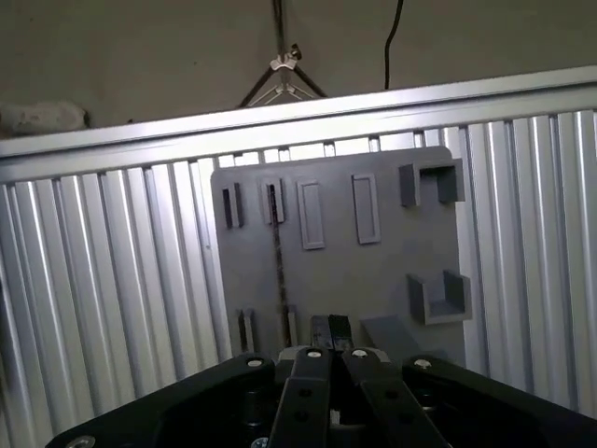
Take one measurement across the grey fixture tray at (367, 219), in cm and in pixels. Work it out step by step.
Actual size ≈ 20.5 cm
Edge pixels: (222, 274), (457, 254)
Size in pixels = sqrt((457 - 222)^2 + (274 - 254)^2) = 236 px
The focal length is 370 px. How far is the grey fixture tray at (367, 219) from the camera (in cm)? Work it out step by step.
Depth = focal length * actual size / size in pixels = 370 * 20.5 / 236 = 32.1 cm
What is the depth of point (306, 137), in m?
0.318
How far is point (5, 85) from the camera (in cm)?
106.1
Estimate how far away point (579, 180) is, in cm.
32.6
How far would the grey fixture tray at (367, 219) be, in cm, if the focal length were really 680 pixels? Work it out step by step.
Depth = focal length * actual size / size in pixels = 680 * 20.5 / 236 = 59.1 cm
